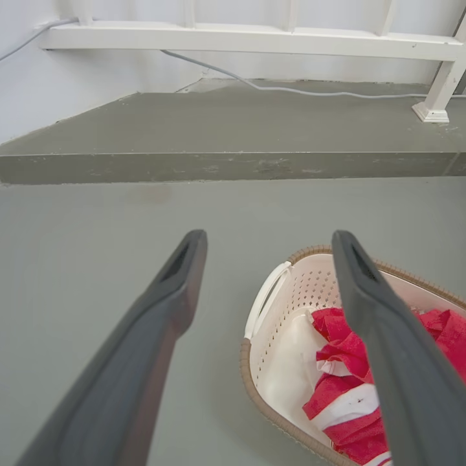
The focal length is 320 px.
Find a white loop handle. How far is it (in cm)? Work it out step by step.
Pixel: (260, 301)
Edge pixels: (244, 333), (284, 262)
Size in pixels = sqrt((284 - 244)^2 + (333 - 262)^2) = 81 px
True size: about 9.9 cm
Depth = focal length * true size / size in pixels = 320 * 9.9 / 81 = 39.1 cm
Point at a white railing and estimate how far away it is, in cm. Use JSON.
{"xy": [461, 49], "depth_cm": 66.0}
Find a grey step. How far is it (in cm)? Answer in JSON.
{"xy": [234, 131], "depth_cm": 70.1}
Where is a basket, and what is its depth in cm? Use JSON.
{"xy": [300, 290], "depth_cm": 46.6}
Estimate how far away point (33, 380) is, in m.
0.43
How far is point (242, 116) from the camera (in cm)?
74.2
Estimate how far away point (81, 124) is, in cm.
68.3
